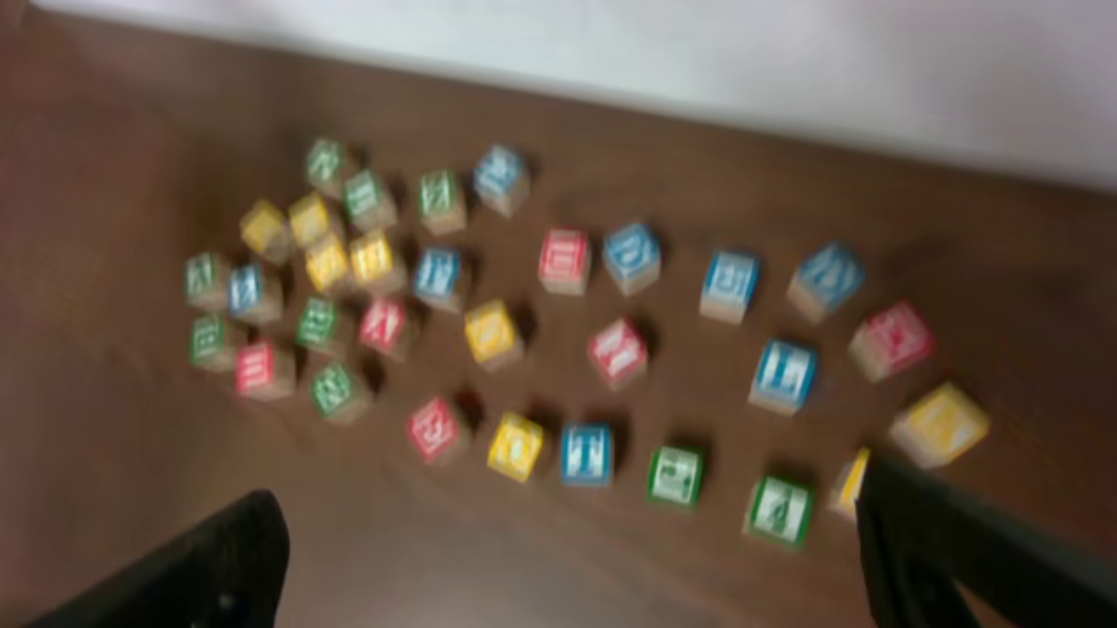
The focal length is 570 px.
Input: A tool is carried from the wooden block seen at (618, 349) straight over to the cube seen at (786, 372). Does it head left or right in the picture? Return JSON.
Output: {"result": "right"}
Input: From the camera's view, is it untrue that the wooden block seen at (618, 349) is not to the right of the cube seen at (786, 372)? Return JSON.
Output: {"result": "no"}
